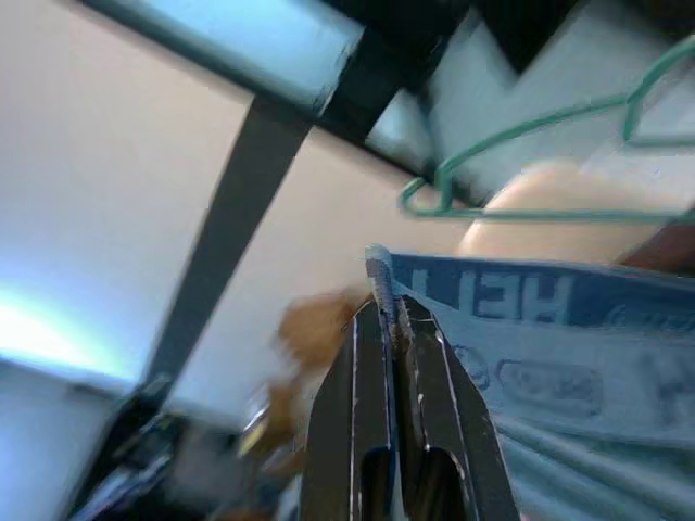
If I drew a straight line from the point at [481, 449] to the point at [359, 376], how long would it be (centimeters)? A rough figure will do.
Close to 2 centimeters.

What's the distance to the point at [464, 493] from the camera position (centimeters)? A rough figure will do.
Somewhere near 6 centimeters.

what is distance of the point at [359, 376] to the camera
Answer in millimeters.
Its depth is about 79 millimeters.

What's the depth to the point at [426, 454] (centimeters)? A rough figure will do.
Around 7 centimeters.

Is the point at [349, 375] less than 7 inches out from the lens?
yes

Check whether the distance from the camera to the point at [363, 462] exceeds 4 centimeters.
yes

